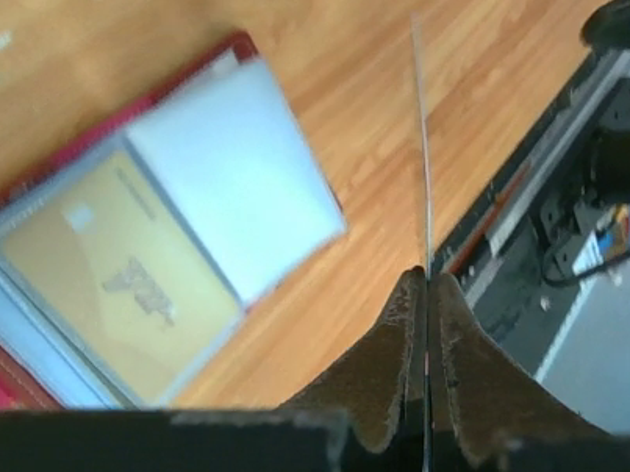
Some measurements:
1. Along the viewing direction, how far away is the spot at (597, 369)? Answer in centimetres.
56.3
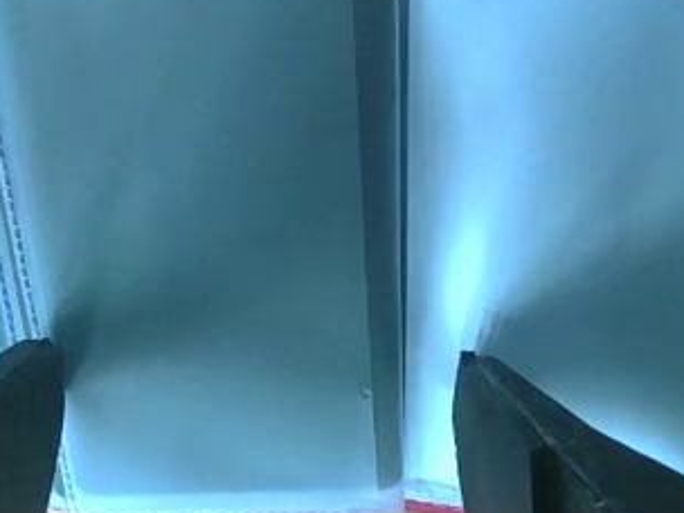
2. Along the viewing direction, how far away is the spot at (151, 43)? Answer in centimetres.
13.0
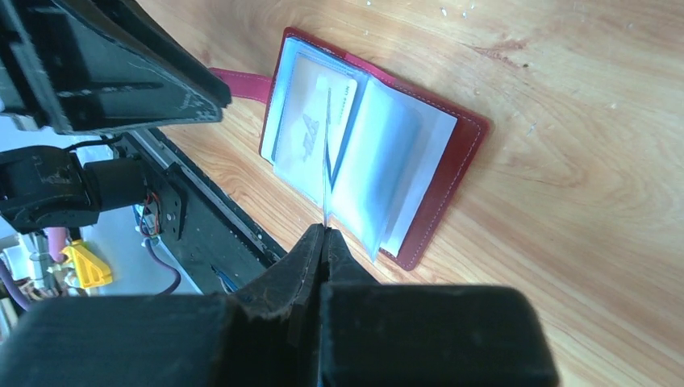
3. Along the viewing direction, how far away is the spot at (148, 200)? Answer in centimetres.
44.3
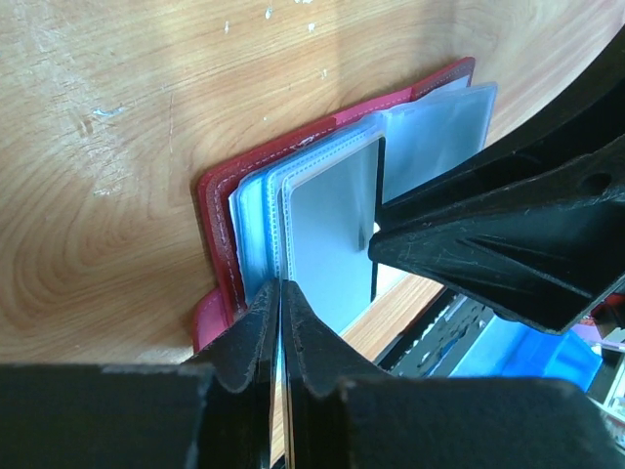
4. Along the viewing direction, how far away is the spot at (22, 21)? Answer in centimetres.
7.4
